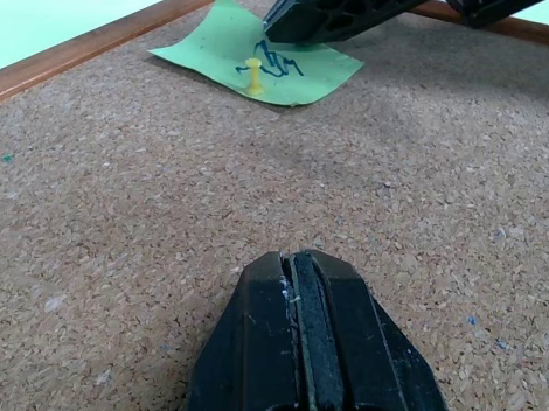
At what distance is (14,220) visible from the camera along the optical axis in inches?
4.82

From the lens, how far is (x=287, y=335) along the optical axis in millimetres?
67

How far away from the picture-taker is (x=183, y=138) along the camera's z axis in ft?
0.506

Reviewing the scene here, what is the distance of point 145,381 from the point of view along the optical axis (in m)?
0.091

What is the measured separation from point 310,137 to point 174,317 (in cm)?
8.1

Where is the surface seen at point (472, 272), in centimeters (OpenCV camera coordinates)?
(4.9, 1.7, 11.7)

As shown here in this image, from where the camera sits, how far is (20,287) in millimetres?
106

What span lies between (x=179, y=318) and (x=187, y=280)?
1.1 centimetres

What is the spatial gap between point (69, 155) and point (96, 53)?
0.243ft

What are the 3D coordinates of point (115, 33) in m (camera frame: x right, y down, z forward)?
(-0.073, -0.079, 0.212)

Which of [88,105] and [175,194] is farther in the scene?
[88,105]

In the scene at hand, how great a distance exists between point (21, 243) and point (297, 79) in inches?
4.60

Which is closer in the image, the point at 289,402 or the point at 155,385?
the point at 289,402

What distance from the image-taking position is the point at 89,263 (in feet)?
0.370

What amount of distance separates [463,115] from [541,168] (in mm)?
35

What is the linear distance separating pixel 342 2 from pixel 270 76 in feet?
0.123

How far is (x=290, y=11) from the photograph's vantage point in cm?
18.0

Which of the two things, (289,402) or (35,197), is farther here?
(35,197)

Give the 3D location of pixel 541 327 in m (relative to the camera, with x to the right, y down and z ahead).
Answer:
(0.060, 0.028, 0.106)

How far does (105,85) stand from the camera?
0.584ft

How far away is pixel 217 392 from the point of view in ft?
0.201

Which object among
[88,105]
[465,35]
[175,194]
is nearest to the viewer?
[175,194]

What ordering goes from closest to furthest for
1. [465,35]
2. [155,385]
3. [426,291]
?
[155,385] < [426,291] < [465,35]
